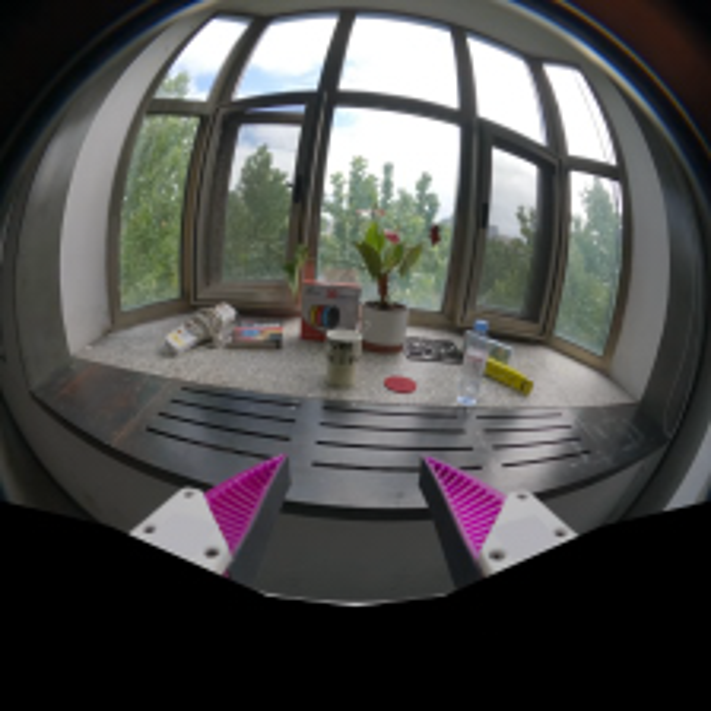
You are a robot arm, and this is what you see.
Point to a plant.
x=385, y=318

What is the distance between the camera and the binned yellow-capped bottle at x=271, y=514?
I'd need a view that shows the binned yellow-capped bottle, and this one doesn't.

